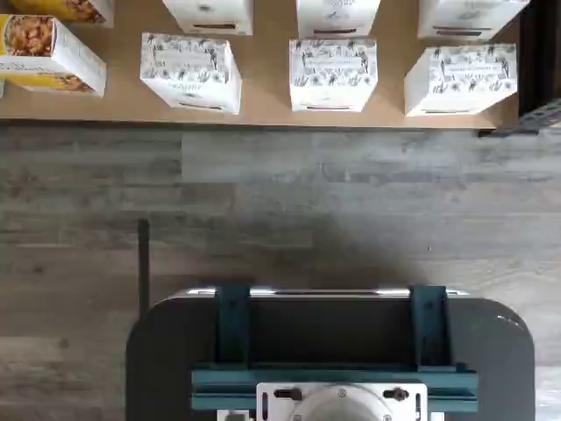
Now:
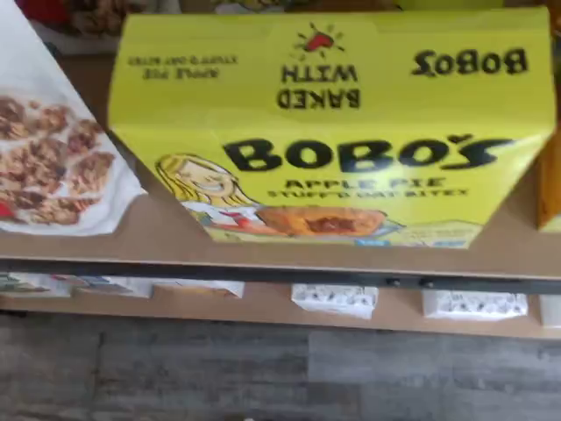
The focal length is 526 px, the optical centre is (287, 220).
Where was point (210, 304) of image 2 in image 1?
[70, 103]
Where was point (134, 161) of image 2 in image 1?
out of view
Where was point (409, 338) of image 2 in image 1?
[282, 136]
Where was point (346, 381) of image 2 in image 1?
[220, 180]
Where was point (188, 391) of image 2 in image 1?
[59, 196]
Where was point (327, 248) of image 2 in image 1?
out of view
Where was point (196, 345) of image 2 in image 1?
[63, 150]
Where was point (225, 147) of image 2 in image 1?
out of view
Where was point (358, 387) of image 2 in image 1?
[231, 185]
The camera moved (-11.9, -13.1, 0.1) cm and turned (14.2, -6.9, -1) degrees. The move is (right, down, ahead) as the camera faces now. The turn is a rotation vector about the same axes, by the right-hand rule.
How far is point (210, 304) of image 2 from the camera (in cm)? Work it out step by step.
Match in image 1: (70, 103)
Lens distortion: small
Corrected for the turn = (70, 103) rotated by (-14.2, 6.9, 1) degrees = (146, 234)
Parallax in y = 234 - 304 = -70 px
Pixels from centre = 234 - 220 = 14 px
Depth = (focal length * move down - pixels from centre * move ahead) / parallax = (526 * (-13.1) - 14 * 0.1) / (-70) = (-6890.6 - 1.4) / (-70) = -6892 / (-70) = 98.5 cm
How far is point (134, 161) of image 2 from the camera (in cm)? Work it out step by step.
Match in image 1: out of view, so can't triangulate
Estimated depth: about 35.7 cm
